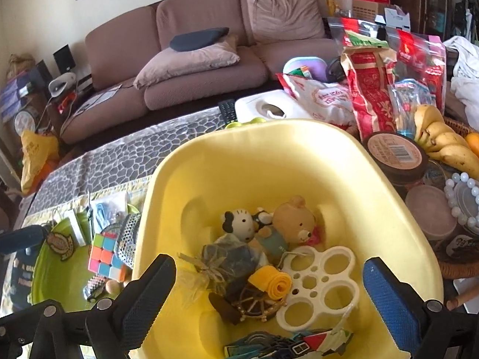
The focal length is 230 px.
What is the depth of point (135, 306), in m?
0.06
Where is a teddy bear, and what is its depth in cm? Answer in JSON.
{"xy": [293, 220], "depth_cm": 25.7}
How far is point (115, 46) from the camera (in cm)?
110.0
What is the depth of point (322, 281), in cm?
22.4
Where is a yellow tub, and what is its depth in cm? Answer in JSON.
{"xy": [386, 211], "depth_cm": 17.0}
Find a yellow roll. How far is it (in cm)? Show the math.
Position in the image: (275, 283)
Edges: (263, 292), (280, 270)
Apparent size = sqrt((280 - 263)^2 + (292 - 270)^2) = 28 px
Physical size ≈ 2.7 cm
Distance = focal length * physical size / apparent size = 230 * 2.7 / 28 = 22.2 cm
